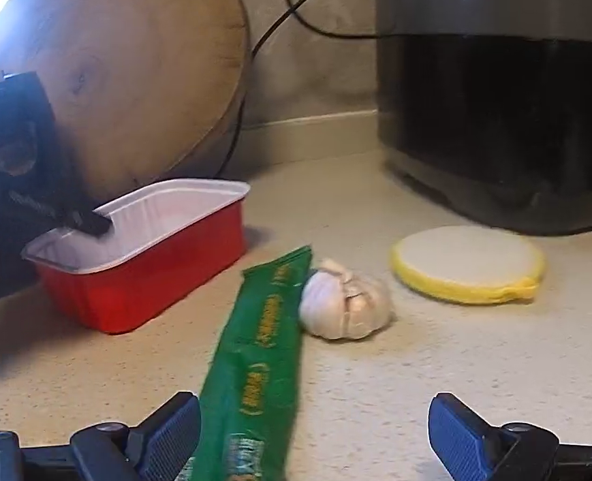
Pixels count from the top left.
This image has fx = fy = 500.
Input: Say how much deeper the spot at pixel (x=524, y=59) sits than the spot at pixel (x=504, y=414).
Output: about 5 in
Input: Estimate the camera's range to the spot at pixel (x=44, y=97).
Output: about 17 in
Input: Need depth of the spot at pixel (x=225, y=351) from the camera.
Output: about 10 in
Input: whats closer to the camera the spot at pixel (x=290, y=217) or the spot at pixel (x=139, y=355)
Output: the spot at pixel (x=139, y=355)
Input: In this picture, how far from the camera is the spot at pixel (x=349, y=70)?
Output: about 27 in
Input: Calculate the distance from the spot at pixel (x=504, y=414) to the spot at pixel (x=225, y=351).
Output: about 6 in
